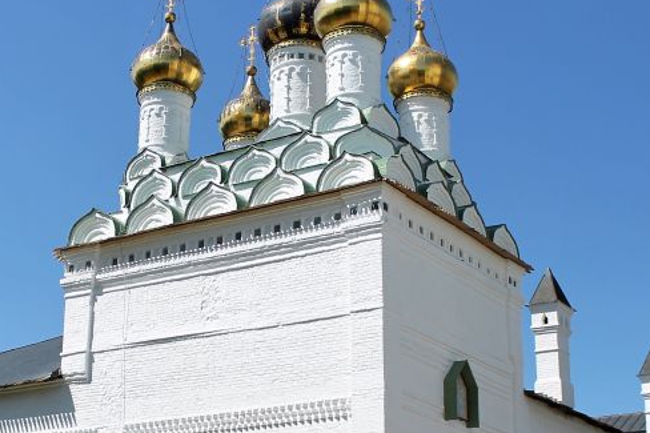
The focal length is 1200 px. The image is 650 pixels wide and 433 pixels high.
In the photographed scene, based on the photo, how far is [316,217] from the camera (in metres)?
19.5

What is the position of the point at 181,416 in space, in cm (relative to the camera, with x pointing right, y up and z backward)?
(-239, -332, -1980)

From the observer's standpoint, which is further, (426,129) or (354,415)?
(426,129)

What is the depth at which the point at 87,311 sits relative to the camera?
21.6 metres

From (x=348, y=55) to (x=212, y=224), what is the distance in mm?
4286

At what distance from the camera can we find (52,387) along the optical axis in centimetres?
2142

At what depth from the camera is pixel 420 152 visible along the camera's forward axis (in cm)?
2201

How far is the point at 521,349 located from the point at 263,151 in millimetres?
5993

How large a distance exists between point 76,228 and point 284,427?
20.4ft

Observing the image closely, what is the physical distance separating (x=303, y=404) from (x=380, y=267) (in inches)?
96.8

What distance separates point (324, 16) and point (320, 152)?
344cm

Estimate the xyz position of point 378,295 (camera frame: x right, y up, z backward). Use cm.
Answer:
(82, -120, -1836)

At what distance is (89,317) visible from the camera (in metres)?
21.5

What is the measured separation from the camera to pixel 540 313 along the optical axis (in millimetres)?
30339

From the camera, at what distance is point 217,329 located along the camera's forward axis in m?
20.0

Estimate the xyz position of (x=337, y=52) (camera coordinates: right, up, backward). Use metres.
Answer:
(0.22, 3.00, -22.51)

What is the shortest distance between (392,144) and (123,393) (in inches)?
249

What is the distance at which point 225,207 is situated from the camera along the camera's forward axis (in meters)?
20.8

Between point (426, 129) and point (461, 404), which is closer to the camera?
point (461, 404)

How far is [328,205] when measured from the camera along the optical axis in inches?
765
